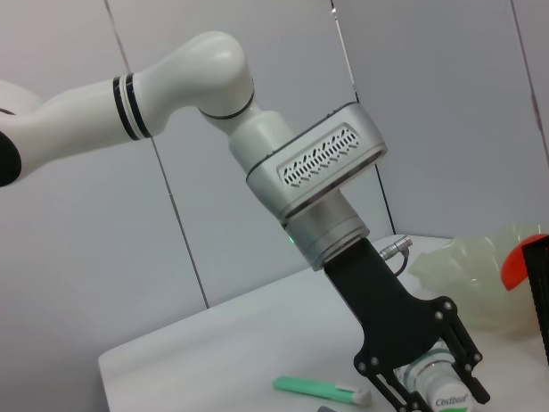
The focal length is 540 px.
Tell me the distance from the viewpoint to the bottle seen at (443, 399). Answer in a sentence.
Measured from the camera, the bottle seen at (443, 399) is 39.7 cm away.
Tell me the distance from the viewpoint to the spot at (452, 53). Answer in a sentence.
Measured from the camera, the spot at (452, 53) is 79.0 cm away.
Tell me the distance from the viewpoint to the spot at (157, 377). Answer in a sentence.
Measured from the camera, the spot at (157, 377) is 71.3 cm away.
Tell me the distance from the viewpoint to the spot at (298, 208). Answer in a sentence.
Measured from the camera, the spot at (298, 208) is 42.0 cm away.
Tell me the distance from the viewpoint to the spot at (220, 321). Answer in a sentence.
Measured from the camera, the spot at (220, 321) is 86.2 cm away.
